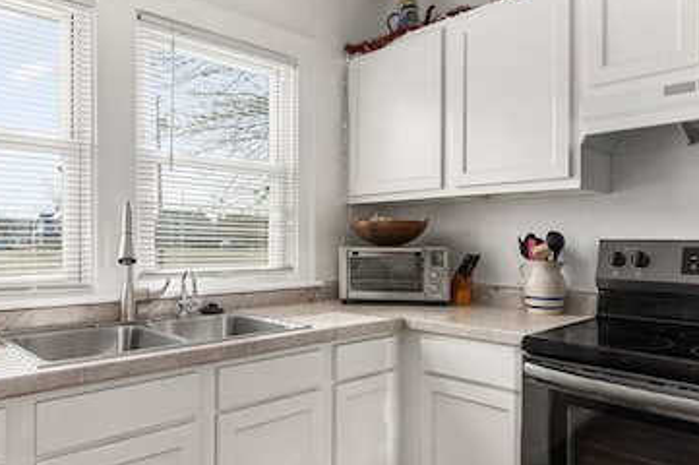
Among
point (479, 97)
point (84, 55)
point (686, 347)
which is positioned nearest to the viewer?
point (686, 347)

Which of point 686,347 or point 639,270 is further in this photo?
point 639,270

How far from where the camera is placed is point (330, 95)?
2876 mm

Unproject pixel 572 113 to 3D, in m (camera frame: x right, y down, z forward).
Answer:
(0.82, -0.44, 2.11)

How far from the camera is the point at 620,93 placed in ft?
6.41

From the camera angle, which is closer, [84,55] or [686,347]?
[686,347]

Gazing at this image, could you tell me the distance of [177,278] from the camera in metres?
2.21

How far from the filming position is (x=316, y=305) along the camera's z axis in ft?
8.68

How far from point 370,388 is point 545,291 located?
810 millimetres

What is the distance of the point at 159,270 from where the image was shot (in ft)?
7.23

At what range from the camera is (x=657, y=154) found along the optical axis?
2193mm

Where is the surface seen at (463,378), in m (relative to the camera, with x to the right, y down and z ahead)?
(0.41, 0.53, 2.02)

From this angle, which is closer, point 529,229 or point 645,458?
point 645,458

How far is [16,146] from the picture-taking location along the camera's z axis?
182 cm

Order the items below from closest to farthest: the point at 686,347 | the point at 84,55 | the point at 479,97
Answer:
the point at 686,347
the point at 84,55
the point at 479,97

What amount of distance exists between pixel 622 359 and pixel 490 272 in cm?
119

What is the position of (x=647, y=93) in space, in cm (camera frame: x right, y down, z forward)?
(97, -45, 188)

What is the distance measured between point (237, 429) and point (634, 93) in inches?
66.2

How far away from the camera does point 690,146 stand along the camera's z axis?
2120 millimetres

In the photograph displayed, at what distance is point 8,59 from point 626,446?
225cm

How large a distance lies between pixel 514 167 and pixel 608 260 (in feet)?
1.63

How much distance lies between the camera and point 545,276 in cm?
228

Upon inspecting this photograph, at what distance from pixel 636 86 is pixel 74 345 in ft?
6.90
